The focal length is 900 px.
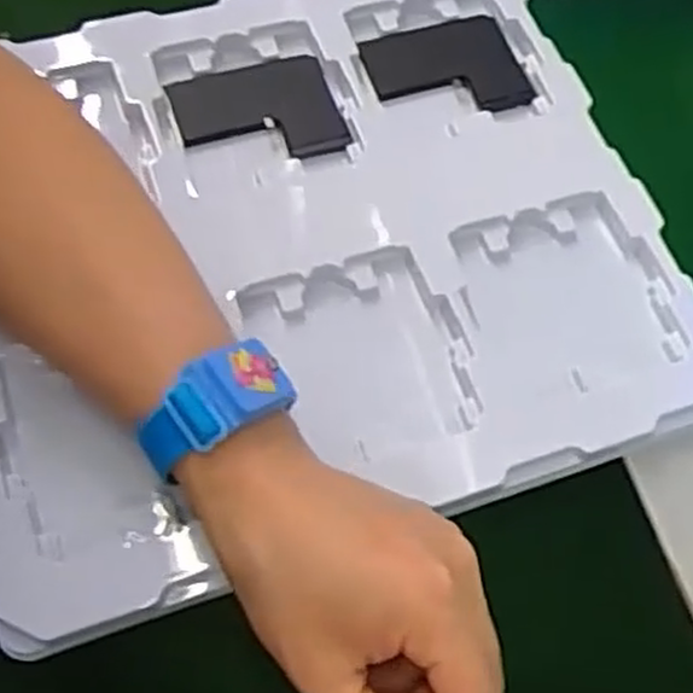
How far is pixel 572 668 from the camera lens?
1.143ft

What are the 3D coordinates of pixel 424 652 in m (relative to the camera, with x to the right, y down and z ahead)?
(0.024, 0.093, 0.273)

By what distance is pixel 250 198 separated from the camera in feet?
1.352

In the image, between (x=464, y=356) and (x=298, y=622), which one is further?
(x=464, y=356)

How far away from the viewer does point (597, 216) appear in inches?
16.79

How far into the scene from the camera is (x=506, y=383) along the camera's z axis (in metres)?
0.383

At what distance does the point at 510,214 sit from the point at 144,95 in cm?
18.2

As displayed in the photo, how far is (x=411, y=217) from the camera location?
411mm

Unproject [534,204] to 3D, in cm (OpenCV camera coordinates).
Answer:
(8.8, -6.7, 42.2)

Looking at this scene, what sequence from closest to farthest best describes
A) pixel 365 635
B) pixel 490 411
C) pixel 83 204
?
pixel 365 635, pixel 83 204, pixel 490 411

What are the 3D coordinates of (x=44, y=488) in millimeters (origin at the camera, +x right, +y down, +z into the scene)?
(-117, 55, 348)

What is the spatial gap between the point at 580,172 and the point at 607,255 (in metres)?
0.044

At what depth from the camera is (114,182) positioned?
33.7 centimetres

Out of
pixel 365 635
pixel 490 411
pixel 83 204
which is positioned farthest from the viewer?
pixel 490 411

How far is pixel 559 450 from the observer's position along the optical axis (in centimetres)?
36.8

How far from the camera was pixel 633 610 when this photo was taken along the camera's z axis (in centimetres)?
36.1

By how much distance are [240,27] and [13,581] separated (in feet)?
0.930

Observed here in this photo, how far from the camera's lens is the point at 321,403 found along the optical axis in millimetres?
374

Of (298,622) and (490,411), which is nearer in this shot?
(298,622)

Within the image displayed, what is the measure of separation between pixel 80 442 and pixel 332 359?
0.109m

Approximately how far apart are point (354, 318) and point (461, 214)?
2.82 inches

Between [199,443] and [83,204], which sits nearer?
[199,443]

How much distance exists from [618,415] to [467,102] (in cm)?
18.0
